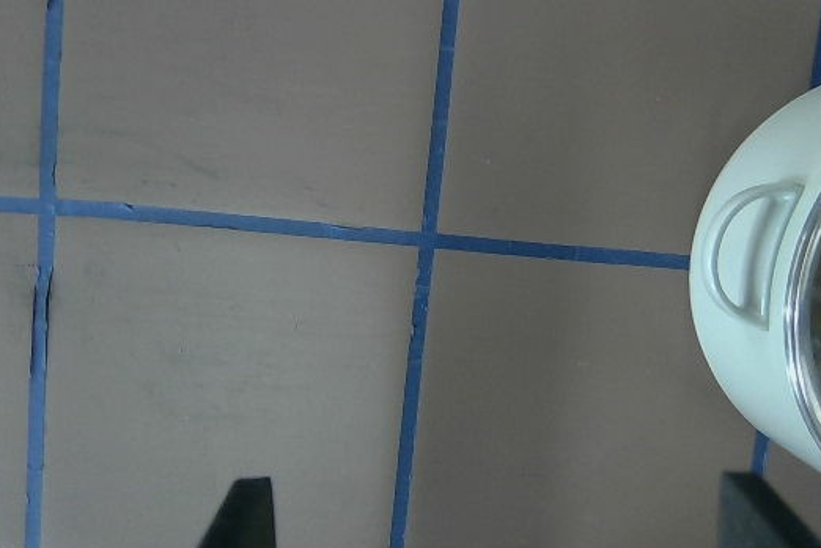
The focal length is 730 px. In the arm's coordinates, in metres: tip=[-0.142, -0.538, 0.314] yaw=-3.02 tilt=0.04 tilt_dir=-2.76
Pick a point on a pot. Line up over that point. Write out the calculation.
Pot: at (735, 323)
Going straight down, the gripper lands at: (435, 272)
Gap right in the picture: about 0.154 m
Gap up in the picture: about -0.016 m
Picture right, in the arm's axes = (cos(yaw), sin(yaw)) = (cos(-3.02), sin(-3.02)) = (-0.993, -0.121)
Picture up, in the arm's axes = (-sin(yaw), cos(yaw)) = (0.121, -0.993)
Move = gap right * picture right + gap up * picture up = 0.154 * (-0.993, -0.121) + (-0.016) * (0.121, -0.993) = (-0.155, -0.003) m
Target = tip + move = (-0.142, -0.538) + (-0.155, -0.003) = (-0.297, -0.541) m
Length of the move = sqrt((-0.155)^2 + (-0.003)^2) = 0.155 m
Lined up before moving (within 0.02 m)? 0.155 >= 0.02, so no
